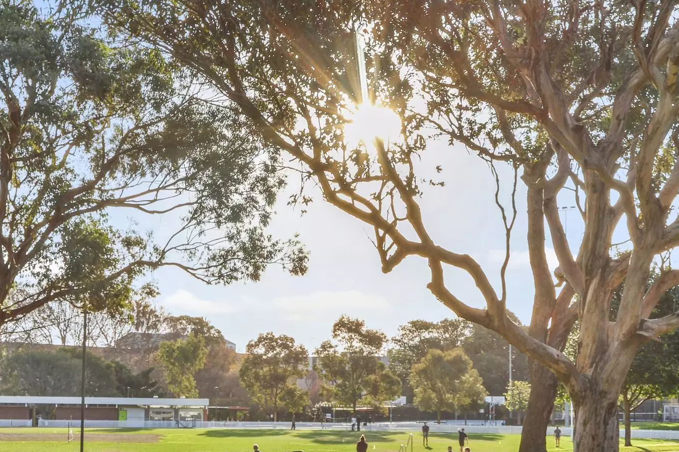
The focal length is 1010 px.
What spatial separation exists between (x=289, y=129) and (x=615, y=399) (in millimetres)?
7324

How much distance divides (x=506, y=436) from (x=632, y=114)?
48.8 metres

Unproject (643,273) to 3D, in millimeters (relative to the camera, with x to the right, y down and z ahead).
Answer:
(5125, 830, 17422)

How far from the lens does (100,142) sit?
31390 mm

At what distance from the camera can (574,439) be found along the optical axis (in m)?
17.5

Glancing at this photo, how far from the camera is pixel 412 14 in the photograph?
16.4 meters

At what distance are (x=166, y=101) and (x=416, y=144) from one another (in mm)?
13888

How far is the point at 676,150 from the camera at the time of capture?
23.7m

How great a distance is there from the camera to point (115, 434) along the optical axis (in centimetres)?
6784

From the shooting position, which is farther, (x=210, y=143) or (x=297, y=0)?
(x=210, y=143)

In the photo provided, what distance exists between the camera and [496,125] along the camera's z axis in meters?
20.6

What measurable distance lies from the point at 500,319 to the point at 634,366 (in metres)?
21.0

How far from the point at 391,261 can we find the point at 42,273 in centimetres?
1586

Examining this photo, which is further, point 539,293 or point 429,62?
point 539,293

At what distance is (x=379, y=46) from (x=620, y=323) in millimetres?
6187

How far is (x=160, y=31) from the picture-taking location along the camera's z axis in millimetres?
17847

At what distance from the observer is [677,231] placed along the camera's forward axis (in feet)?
57.0

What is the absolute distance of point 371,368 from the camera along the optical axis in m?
76.3

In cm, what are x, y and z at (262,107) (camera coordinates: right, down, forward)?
(-137, -207, 1811)

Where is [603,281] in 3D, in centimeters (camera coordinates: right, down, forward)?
(477, 102, 1864)

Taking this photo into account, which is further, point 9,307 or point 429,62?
point 9,307
